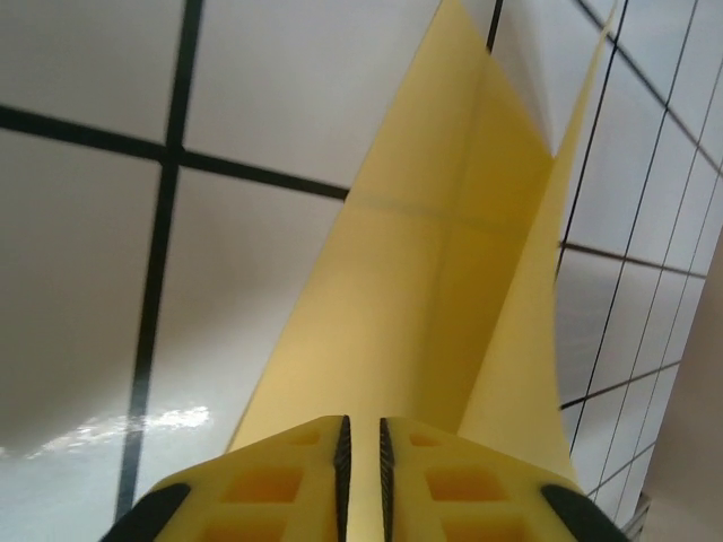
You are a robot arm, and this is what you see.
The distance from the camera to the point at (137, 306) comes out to 9.5 cm.
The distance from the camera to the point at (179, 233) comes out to 9.8 cm.
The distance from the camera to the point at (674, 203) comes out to 35.0 cm.
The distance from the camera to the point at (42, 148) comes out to 7.8 cm.
